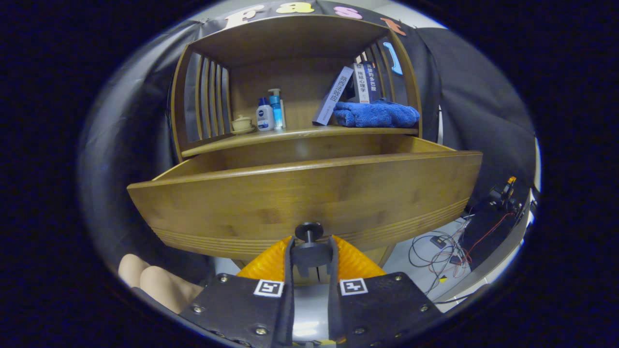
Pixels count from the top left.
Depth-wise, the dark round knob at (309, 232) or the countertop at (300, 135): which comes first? the dark round knob
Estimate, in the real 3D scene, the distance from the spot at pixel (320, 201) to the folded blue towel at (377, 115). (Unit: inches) 9.6 in
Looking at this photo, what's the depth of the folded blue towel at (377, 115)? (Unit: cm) 27.1 cm
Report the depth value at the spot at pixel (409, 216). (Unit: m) 0.161 m
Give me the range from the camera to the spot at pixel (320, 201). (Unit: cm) 14.6 cm
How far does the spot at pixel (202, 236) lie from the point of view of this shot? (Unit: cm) 15.8 cm
